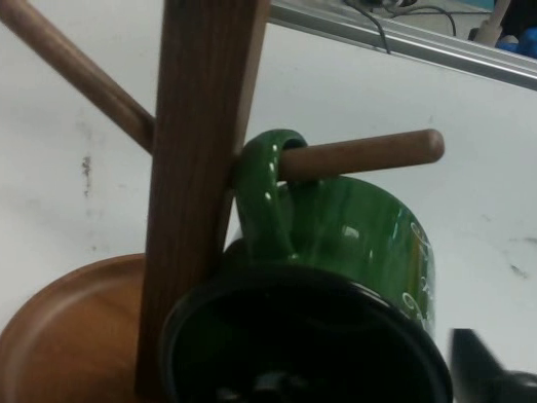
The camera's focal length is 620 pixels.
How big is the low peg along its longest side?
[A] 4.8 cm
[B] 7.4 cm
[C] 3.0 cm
[A]
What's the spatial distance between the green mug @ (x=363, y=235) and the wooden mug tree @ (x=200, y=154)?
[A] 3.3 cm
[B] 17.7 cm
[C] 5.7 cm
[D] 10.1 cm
[C]
